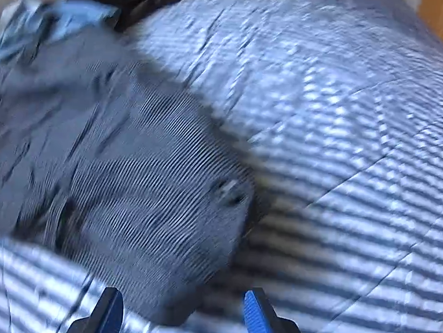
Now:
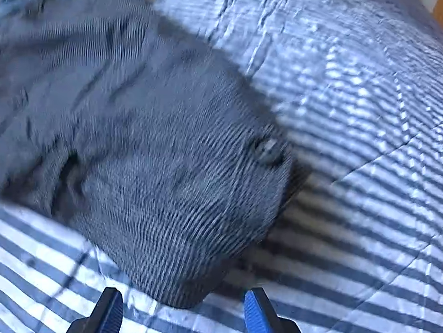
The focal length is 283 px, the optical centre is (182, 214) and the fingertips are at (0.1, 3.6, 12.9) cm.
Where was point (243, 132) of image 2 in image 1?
[209, 176]
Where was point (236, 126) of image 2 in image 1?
[203, 171]
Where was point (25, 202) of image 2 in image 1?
[34, 240]
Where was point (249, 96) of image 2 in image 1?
[216, 139]
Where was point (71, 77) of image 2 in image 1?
[66, 125]
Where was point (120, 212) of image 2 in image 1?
[112, 249]
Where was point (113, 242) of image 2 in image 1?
[108, 273]
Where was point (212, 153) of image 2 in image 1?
[182, 196]
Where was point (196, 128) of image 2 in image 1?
[171, 174]
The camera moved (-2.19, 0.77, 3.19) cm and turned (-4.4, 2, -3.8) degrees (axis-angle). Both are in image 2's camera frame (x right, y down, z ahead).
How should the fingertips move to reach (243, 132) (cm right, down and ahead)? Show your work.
Same point in image 1: (209, 176)
Lens distortion: too large to triangulate
Depth ~ 15.6 cm
Right of the camera ~ 3.6 cm
Down from the camera ~ -4.7 cm
From the fingertips = (right, down, depth) - fingertips = (3.6, -4.7, 15.6) - (0.1, 3.6, 12.9) = (3.5, -8.3, 2.7) cm
Is that point where the fingertips would close? no
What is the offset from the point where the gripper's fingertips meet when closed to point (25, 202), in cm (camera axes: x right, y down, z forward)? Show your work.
Same point in image 1: (34, 240)
Lens distortion: too large to triangulate
Depth ~ 21.5 cm
Right of the camera ~ -13.4 cm
Down from the camera ~ -1.0 cm
From the fingertips = (right, down, depth) - fingertips = (-13.4, -1.0, 21.5) - (0.1, 3.6, 12.9) = (-13.5, -4.6, 8.6) cm
Is that point where the fingertips would close? no
